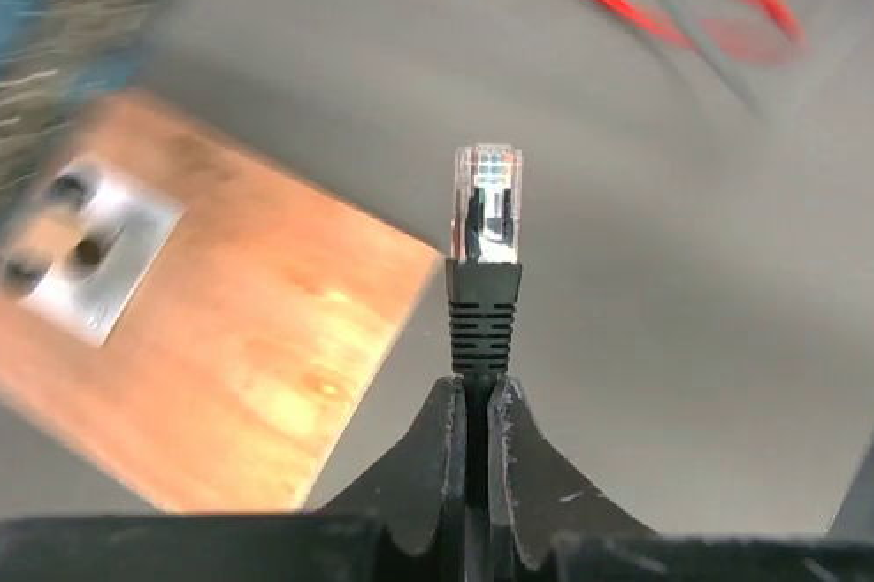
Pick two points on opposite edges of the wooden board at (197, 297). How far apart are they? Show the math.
True size: about 22.2 cm
Opposite edges: (101, 466), (272, 167)
Apparent size = sqrt((272 - 101)^2 + (466 - 167)^2) = 344 px
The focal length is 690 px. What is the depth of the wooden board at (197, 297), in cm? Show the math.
Distance = focal length * true size / apparent size = 690 * 22.2 / 344 = 44.5 cm
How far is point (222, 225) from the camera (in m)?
0.458
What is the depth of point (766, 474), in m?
0.387
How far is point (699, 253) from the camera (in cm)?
41.8
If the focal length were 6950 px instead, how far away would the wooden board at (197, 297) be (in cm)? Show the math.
Distance = focal length * true size / apparent size = 6950 * 22.2 / 344 = 448.5 cm
